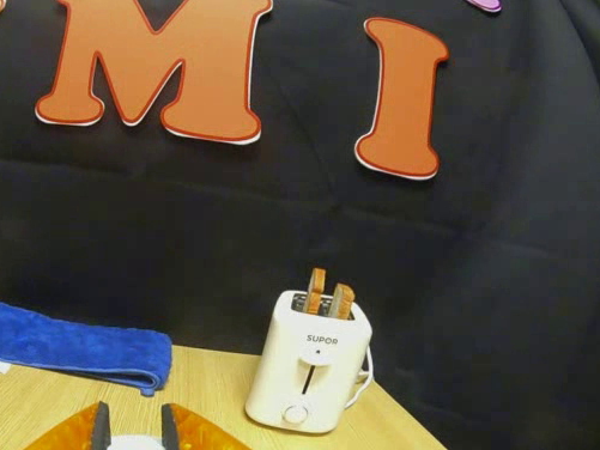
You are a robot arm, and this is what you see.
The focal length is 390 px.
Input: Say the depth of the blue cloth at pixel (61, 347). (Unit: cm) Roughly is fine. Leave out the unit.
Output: 44
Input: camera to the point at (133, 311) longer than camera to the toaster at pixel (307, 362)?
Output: Yes.
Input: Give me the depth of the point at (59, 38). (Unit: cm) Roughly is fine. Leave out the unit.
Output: 48
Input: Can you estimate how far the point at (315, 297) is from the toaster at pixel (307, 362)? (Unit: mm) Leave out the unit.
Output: 115
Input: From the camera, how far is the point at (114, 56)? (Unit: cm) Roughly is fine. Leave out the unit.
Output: 51
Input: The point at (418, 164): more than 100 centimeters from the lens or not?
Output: No.
